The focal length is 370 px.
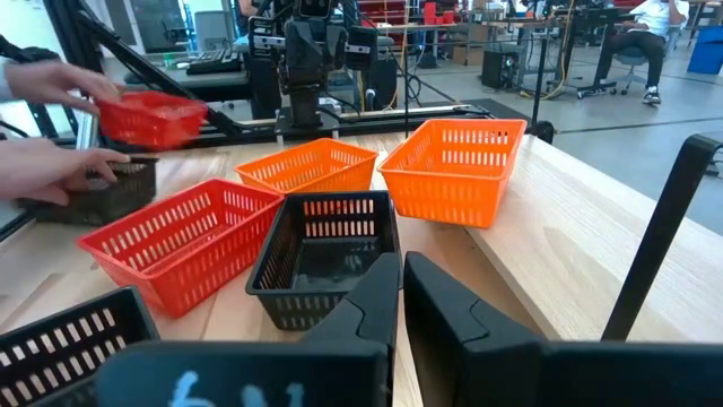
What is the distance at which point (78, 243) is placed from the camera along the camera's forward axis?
0.333m

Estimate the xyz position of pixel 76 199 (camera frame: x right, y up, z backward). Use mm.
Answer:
(-357, 7, -445)

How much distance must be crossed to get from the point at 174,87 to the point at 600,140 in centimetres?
292.6

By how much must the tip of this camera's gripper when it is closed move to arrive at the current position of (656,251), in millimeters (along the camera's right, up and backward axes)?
(125, -3, -58)

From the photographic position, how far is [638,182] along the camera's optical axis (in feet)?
6.953

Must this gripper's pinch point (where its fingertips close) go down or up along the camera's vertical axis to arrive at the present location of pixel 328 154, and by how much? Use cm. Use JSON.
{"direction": "up", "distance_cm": 10.0}

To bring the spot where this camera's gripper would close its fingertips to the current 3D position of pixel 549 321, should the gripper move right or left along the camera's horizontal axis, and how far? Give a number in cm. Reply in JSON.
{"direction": "right", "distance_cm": 12.3}

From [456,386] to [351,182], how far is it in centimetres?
43.6

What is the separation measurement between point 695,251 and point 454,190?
0.746ft

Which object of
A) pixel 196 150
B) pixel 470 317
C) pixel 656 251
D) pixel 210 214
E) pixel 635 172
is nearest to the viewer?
pixel 470 317

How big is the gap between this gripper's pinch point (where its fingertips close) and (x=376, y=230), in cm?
31.5

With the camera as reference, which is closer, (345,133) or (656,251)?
(656,251)

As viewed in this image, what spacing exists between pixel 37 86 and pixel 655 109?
4.217 metres

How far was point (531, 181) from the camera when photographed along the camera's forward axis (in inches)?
18.21

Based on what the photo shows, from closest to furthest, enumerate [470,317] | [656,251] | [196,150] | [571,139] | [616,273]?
1. [470,317]
2. [656,251]
3. [616,273]
4. [196,150]
5. [571,139]

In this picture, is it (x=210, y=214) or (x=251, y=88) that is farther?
(x=251, y=88)

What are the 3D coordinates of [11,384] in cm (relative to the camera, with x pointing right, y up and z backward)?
(-23.1, -11.8, -23.7)

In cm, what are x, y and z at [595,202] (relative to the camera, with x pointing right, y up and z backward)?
(26.1, 0.3, -41.0)

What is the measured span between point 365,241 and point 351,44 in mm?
334

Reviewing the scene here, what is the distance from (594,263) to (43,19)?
913mm

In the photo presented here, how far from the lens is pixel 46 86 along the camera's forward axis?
1.498 feet

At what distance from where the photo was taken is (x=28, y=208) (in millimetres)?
504

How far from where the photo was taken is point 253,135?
2.553ft

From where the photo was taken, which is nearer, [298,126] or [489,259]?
[489,259]

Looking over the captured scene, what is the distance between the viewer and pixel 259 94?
1.151 meters

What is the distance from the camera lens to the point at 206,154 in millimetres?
721

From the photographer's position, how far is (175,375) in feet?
0.109
